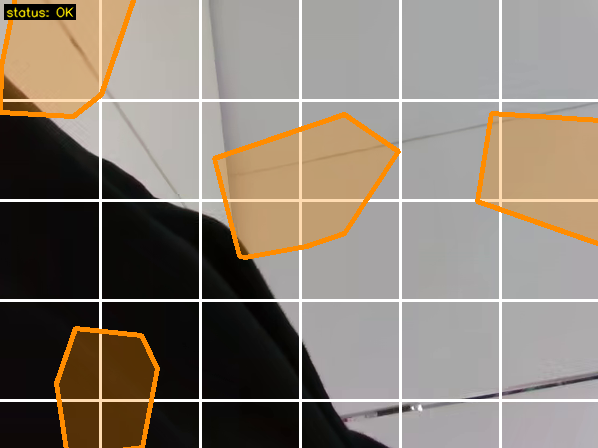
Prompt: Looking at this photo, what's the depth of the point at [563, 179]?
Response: About 75.0 centimeters.

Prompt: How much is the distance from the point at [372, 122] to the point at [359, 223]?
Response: About 16.1 centimeters.

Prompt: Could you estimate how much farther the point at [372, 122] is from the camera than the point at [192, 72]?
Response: About 11.1 centimeters.

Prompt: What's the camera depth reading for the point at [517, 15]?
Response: About 86.2 centimeters.

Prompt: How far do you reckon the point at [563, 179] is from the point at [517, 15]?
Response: About 28.1 centimeters.

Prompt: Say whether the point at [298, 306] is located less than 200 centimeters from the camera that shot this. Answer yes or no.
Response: Yes.

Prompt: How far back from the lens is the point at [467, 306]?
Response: About 70.6 centimeters.

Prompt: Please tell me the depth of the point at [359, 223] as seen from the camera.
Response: About 77.4 centimeters.

